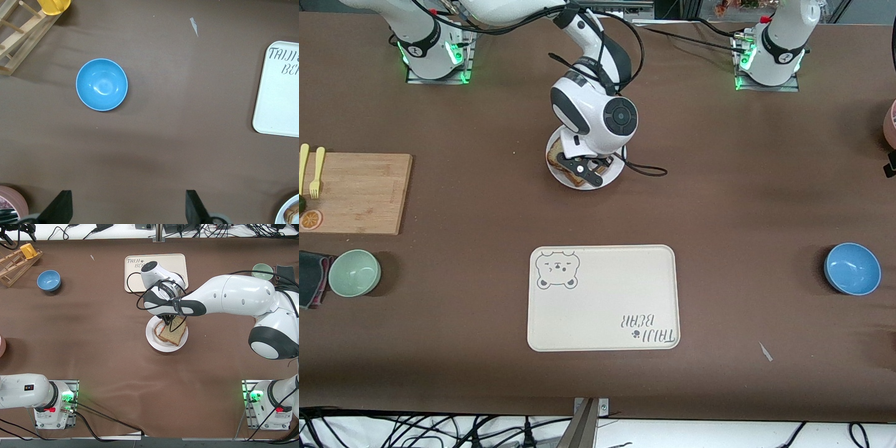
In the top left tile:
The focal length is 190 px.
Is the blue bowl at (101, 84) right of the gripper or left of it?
left
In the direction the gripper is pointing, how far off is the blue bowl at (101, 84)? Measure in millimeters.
386
